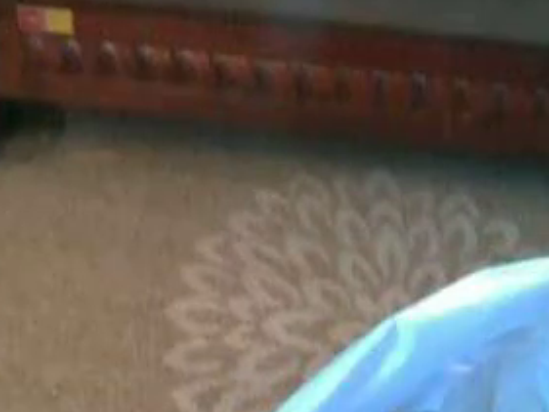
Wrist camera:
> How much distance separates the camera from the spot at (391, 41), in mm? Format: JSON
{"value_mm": 665}
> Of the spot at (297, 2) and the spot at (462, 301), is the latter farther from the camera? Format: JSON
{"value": false}
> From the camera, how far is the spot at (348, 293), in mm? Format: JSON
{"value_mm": 661}
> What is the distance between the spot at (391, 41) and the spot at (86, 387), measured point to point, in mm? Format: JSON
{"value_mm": 389}
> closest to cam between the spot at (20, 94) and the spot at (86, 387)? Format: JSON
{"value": "spot at (86, 387)"}
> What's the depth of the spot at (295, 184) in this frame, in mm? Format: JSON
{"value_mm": 775}
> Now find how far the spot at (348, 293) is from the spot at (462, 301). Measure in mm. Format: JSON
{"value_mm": 439}
